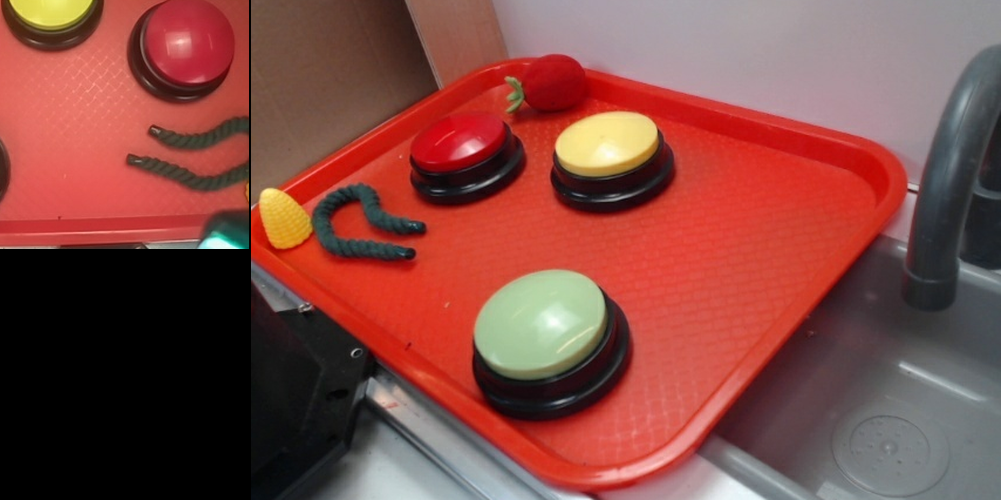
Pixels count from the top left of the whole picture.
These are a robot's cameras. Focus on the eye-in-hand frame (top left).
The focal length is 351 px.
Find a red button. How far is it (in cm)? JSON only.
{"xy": [186, 43], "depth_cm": 25.9}
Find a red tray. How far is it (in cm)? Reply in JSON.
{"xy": [70, 109], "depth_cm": 29.0}
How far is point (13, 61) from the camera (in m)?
0.292
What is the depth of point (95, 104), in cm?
29.1
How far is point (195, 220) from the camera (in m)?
0.278
